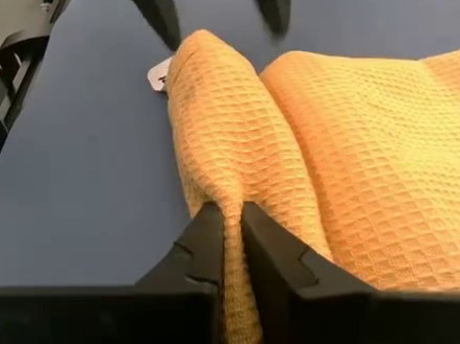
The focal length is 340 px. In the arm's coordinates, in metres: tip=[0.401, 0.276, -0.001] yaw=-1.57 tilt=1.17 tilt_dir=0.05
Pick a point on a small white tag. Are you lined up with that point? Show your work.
Small white tag: at (157, 72)
Going straight down, the gripper lands at: (234, 214)
Error right in the image ≈ -0.038 m
Error up in the image ≈ 0.110 m
Image right, in the arm's axes = (cos(yaw), sin(yaw)) = (cos(-1.57), sin(-1.57)) = (0.001, -1.000)
Image up, in the arm's axes = (-sin(yaw), cos(yaw)) = (1.000, 0.001)
Move = error right × image right + error up × image up = -0.038 × (0.001, -1.000) + 0.110 × (1.000, 0.001) = (0.110, 0.038) m
Target = tip + move = (0.401, 0.276) + (0.110, 0.038) = (0.511, 0.314) m
Distance to move = √(0.110² + 0.038²) = 0.116 m
Lined up (within 0.02 m)? 0.116 ≥ 0.02, so no
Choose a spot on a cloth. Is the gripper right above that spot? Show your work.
Cloth: at (376, 148)
Going straight down, the gripper lands at: (234, 214)
Error right in the image ≈ 0.054 m
Error up in the image ≈ 0.026 m
Image right, in the arm's axes = (cos(yaw), sin(yaw)) = (cos(-1.57), sin(-1.57)) = (0.001, -1.000)
Image up, in the arm's axes = (-sin(yaw), cos(yaw)) = (1.000, 0.001)
Move = error right × image right + error up × image up = 0.054 × (0.001, -1.000) + 0.026 × (1.000, 0.001) = (0.026, -0.054) m
Target = tip + move = (0.401, 0.276) + (0.026, -0.054) = (0.427, 0.222) m
Distance to move = √(0.026² + (-0.054)²) = 0.060 m
Lined up (within 0.02 m)? 0.060 ≥ 0.02, so no
